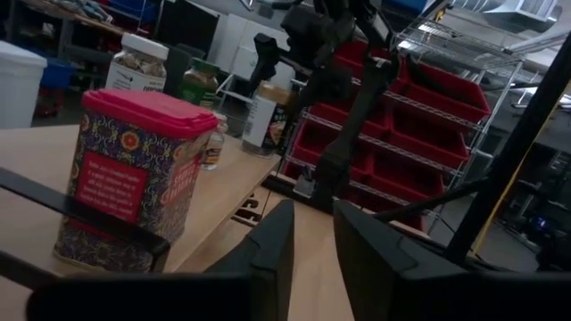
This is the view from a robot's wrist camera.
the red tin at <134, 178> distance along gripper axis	2 centimeters.
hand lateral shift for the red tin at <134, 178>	Left by 8 centimeters.
